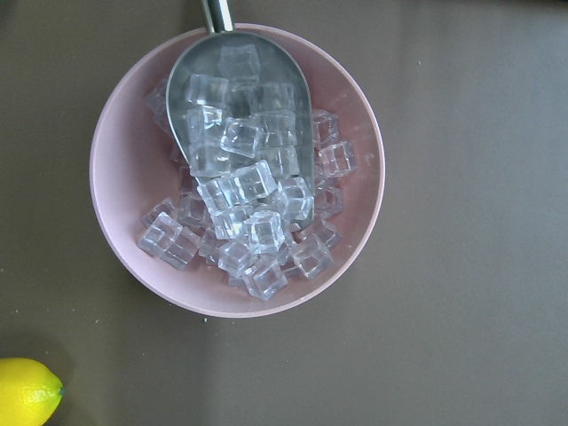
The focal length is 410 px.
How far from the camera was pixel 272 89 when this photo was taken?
284 millimetres

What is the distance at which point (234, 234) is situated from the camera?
294mm

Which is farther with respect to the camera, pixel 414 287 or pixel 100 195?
pixel 414 287

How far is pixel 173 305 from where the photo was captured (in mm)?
376

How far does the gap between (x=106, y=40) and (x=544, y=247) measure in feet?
1.458

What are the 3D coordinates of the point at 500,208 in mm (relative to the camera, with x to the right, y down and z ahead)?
(200, -3, 380)

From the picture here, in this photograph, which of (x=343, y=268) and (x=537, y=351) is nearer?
(x=343, y=268)

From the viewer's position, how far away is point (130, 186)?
31.3 centimetres

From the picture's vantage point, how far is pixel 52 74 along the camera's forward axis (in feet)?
1.215

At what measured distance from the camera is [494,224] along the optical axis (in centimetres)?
38.0

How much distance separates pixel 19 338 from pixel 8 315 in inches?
0.91

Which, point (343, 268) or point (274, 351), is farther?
point (274, 351)

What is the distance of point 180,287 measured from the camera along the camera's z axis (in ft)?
0.984

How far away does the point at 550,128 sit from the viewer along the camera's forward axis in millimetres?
379

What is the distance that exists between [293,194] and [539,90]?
266 millimetres

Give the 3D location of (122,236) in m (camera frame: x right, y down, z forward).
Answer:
(-0.115, 0.018, 0.291)

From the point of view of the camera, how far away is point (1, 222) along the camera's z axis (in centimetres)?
37.1

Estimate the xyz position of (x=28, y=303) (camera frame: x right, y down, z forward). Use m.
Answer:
(-0.233, 0.084, 0.373)

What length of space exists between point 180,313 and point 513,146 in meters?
0.343

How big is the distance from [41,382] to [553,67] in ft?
1.740

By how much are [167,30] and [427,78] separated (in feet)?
0.792
